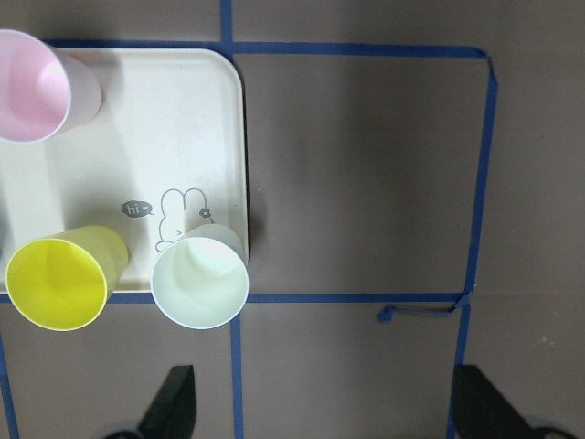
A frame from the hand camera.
can u tell if the white cup at 198,283 is left or right of gripper
left
How much left-right adjustment before the fingers are lined up with the yellow cup at 57,290? A rough figure will do.
left by 9 inches
how much further forward from the jaw tips to the yellow cup at 57,290
A rough figure will do.
8 inches
Work out how far the white cup at 198,283 is from the camera's viewpoint. A rough figure will do.
16 inches
